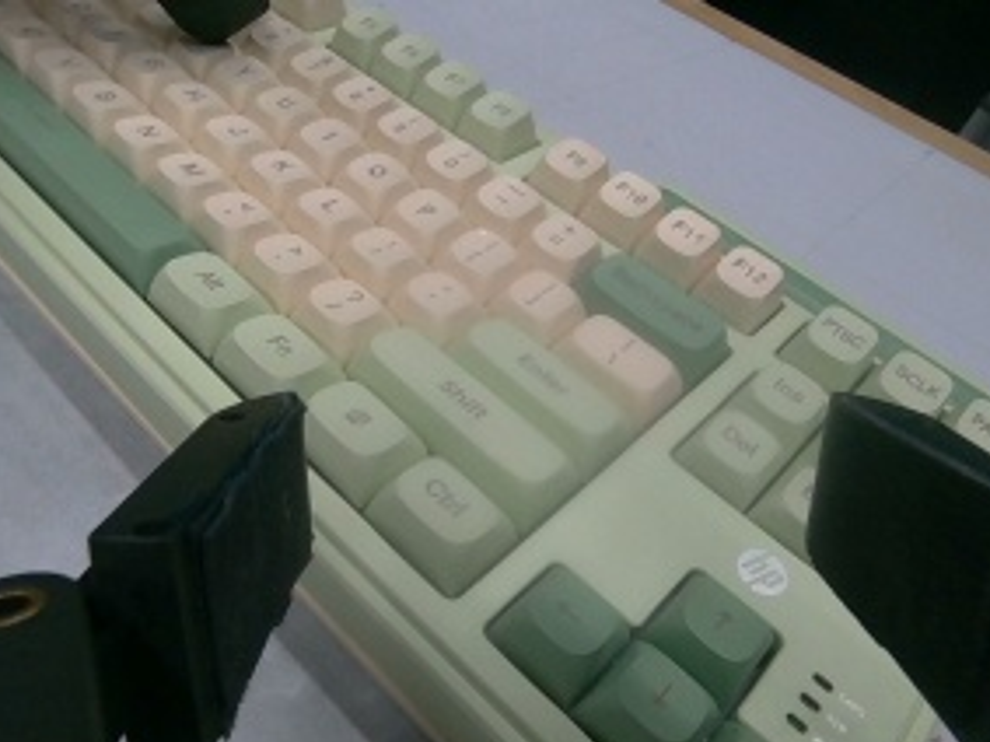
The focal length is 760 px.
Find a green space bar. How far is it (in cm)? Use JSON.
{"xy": [117, 215], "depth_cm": 16.7}
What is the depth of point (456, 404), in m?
0.149
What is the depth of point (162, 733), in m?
0.069
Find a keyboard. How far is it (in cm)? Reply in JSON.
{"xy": [285, 215], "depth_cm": 18.3}
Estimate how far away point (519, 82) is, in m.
0.319
